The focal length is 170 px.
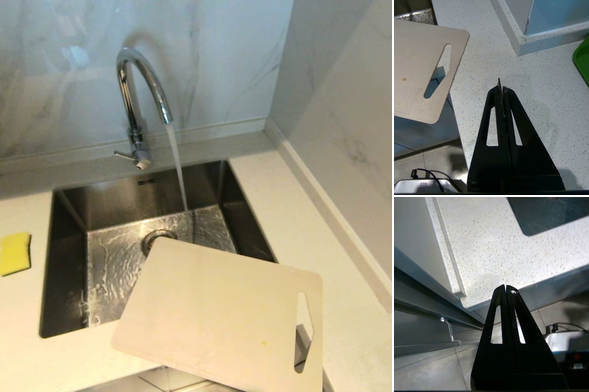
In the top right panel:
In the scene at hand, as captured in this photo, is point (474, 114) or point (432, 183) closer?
point (474, 114)

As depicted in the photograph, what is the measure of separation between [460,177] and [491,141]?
92.2 centimetres

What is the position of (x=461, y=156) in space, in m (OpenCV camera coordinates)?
(-0.202, 0.395, 1.160)

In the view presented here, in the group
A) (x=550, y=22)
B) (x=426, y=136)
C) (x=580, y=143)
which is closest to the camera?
(x=580, y=143)

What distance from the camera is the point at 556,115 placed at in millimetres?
354

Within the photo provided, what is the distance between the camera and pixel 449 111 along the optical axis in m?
0.674

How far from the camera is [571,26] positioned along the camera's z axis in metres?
0.401

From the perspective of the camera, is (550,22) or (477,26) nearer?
(550,22)

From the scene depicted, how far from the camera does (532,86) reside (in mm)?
381

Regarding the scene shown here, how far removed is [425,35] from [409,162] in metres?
1.006

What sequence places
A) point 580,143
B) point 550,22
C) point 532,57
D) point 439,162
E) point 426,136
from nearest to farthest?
point 580,143
point 550,22
point 532,57
point 426,136
point 439,162

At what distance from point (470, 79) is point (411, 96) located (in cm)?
13.0

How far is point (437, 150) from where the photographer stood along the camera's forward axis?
1.173 m

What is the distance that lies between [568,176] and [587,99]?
0.162m

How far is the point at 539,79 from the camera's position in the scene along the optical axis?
1.276ft

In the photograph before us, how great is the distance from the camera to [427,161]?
1.146 m

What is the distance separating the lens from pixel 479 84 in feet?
1.243

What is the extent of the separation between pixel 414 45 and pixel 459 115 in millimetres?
215

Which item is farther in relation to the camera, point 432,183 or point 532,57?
point 432,183

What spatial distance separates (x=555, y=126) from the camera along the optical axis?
34.4cm

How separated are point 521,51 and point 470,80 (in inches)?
5.35

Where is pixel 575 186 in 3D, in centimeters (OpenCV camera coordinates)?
(14.4, 15.3, 29.9)

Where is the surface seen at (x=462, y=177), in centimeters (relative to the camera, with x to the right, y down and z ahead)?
(-18.9, 51.8, 111.0)
